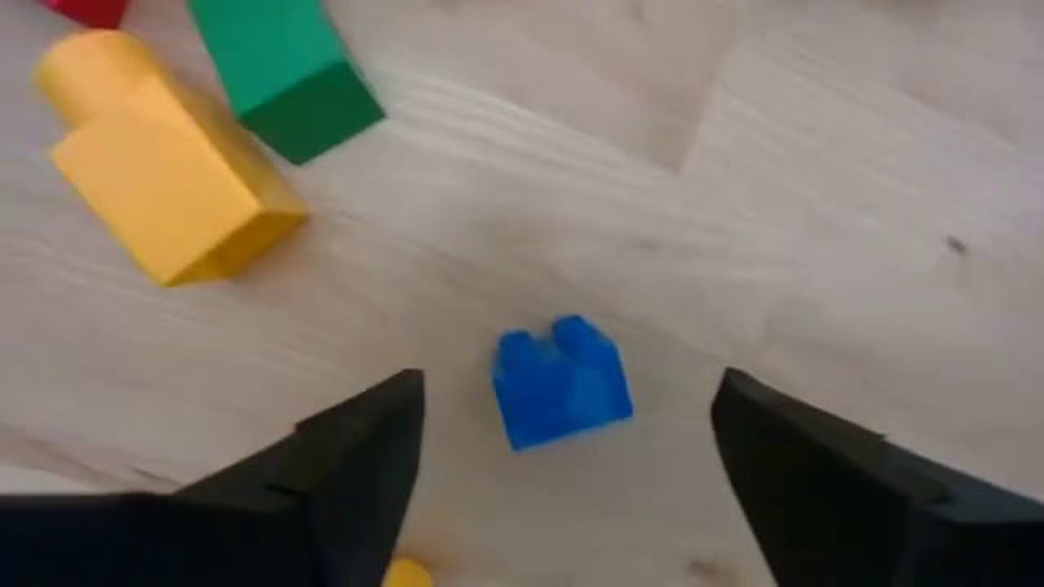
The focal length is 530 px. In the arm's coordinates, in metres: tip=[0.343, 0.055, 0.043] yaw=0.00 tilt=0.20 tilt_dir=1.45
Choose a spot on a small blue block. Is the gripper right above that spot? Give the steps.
Small blue block: pixel (560, 387)
Spot straight below the gripper: (564, 361)
Gap right in the picture ≈ -0.001 m
Gap up in the picture ≈ -0.006 m
Picture right, in the arm's axes = (cos(yaw), sin(yaw)) = (cos(0.00), sin(0.00)) = (1.000, 0.000)
Picture up, in the arm's axes = (-sin(yaw), cos(yaw)) = (0.000, 1.000)
Move = gap right × picture right + gap up × picture up = -0.001 × (1.000, 0.000) + (-0.006) × (0.000, 1.000) = (-0.001, -0.006) m
New position = tip + move = (0.343, 0.055) + (-0.001, -0.006) = (0.342, 0.049) m
Length of the move = √((-0.001)² + (-0.006)²) = 0.006 m
Lined up (within 0.02 m)? 0.006 < 0.02, so yes
